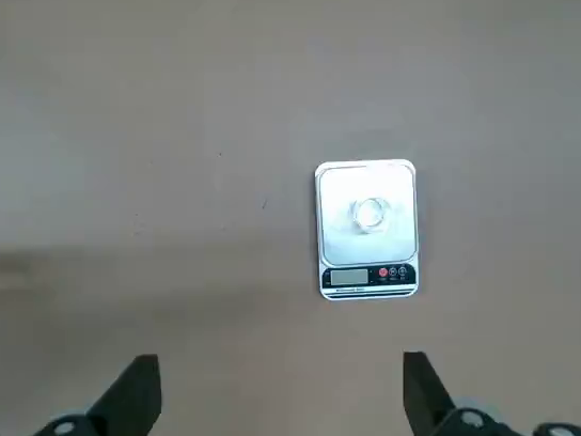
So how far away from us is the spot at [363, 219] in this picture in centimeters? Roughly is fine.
Looks like 59 cm.
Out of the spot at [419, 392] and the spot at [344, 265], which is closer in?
The spot at [419, 392].
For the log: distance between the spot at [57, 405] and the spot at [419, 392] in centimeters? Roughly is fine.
70 cm or so.
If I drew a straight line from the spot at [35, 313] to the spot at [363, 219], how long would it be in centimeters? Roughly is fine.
The distance is about 51 cm.
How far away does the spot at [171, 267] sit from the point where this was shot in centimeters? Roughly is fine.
63 cm, roughly.
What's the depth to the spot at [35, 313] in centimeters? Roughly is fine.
The spot at [35, 313] sits about 64 cm away.
